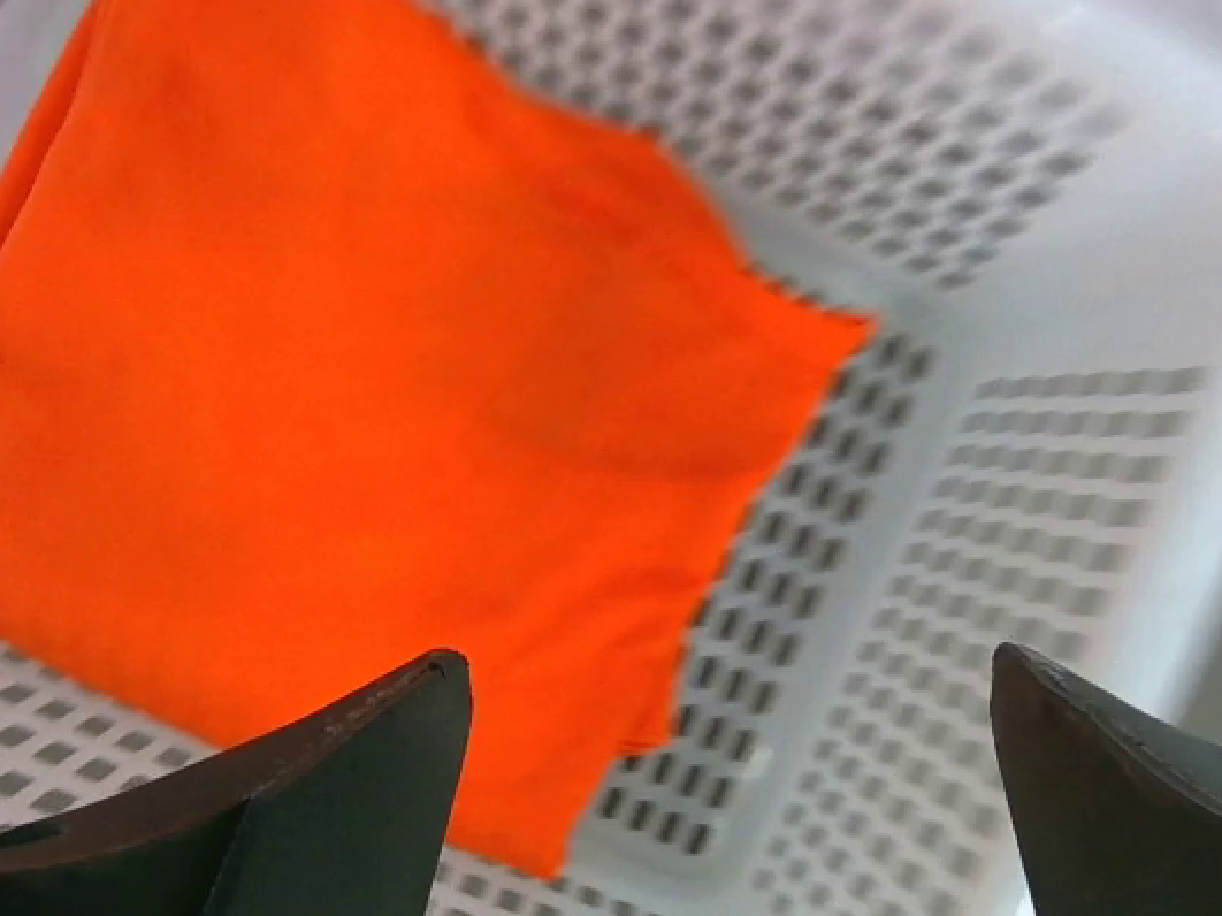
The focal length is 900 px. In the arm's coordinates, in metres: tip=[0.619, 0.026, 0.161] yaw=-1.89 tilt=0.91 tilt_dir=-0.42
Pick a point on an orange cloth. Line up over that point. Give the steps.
Orange cloth: pixel (373, 362)
Going straight down, the gripper lands at: (685, 633)
Offset right in the picture ≈ -0.085 m
Offset up in the picture ≈ 0.074 m
Picture right, in the arm's axes = (cos(yaw), sin(yaw)) = (cos(-1.89), sin(-1.89)) = (-0.314, -0.949)
Picture up, in the arm's axes = (-sin(yaw), cos(yaw)) = (0.949, -0.314)
Move = offset right * picture right + offset up * picture up = -0.085 * (-0.314, -0.949) + 0.074 * (0.949, -0.314) = (0.097, 0.057) m
Goal = tip + move = (0.619, 0.026) + (0.097, 0.057) = (0.716, 0.083) m
Distance to move = sqrt(0.097^2 + 0.057^2) = 0.113 m
Lined up to begin with (within 0.02 m)? 0.113 >= 0.02, so no
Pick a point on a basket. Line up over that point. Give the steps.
Basket: pixel (1080, 219)
Going straight down, the gripper lands at: (685, 633)
Offset right in the picture ≈ 0.088 m
Offset up in the picture ≈ 0.097 m
Picture right, in the arm's axes = (cos(yaw), sin(yaw)) = (cos(-1.89), sin(-1.89)) = (-0.314, -0.949)
Picture up, in the arm's axes = (-sin(yaw), cos(yaw)) = (0.949, -0.314)
Move = offset right * picture right + offset up * picture up = 0.088 * (-0.314, -0.949) + 0.097 * (0.949, -0.314) = (0.064, -0.114) m
Goal = tip + move = (0.619, 0.026) + (0.064, -0.114) = (0.683, -0.088) m
Distance to move = sqrt(0.064^2 + (-0.114)^2) = 0.131 m
Lined up to begin with (within 0.02 m)? 0.131 >= 0.02, so no
